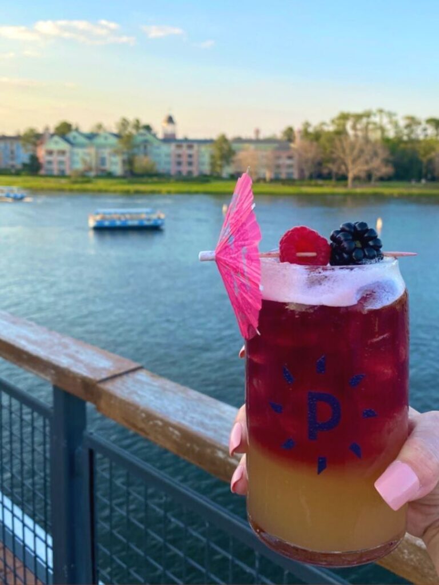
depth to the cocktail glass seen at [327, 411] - 42.3 centimeters
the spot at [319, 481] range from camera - 43.4 centimeters
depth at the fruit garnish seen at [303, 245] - 42.8 centimeters
